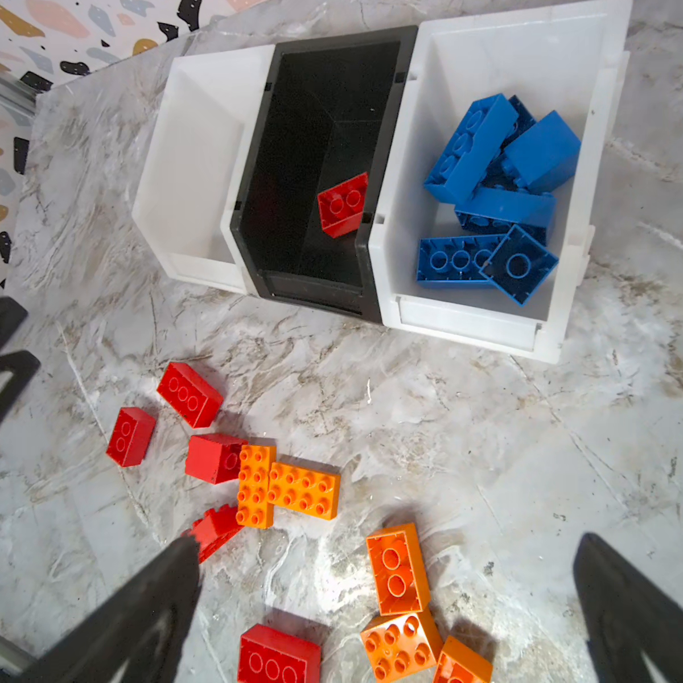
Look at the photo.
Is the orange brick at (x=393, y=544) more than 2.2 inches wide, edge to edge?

No.

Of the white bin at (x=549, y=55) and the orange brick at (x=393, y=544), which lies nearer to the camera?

white bin

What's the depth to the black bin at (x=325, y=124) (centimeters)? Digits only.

34.9

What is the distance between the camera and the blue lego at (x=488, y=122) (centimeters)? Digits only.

24.0

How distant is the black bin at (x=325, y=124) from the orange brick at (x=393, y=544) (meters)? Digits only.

0.334

